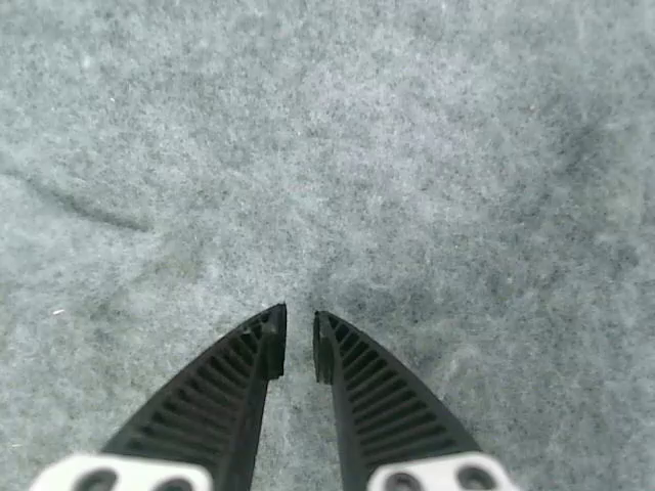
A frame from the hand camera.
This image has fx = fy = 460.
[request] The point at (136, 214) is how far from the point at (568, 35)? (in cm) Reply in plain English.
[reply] Just about 15 centimetres.
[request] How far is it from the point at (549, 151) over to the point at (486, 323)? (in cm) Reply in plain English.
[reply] About 6 centimetres, straight-line.
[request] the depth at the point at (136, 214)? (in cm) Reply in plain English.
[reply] Roughly 15 centimetres.
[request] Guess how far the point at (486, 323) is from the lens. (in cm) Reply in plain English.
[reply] I'd say 14 centimetres.
